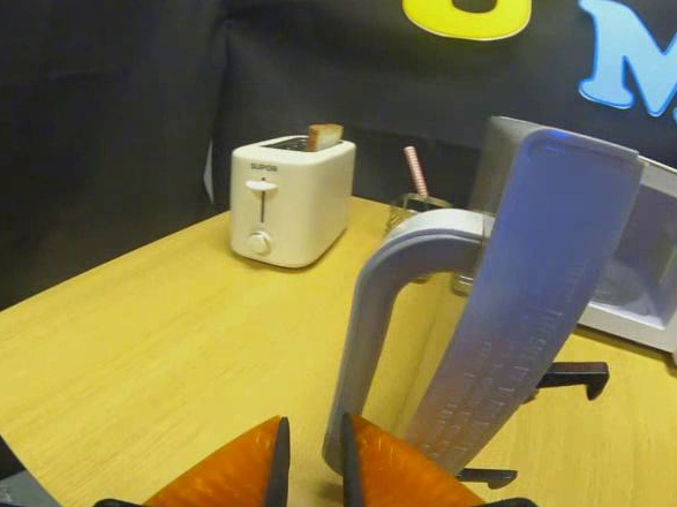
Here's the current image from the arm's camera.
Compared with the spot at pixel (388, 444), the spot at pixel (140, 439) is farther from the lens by 11.2 cm.
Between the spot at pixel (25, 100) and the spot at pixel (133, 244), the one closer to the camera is the spot at pixel (25, 100).
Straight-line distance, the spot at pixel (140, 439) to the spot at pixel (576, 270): 30.1 cm.
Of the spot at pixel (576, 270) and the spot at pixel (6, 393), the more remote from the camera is the spot at pixel (6, 393).
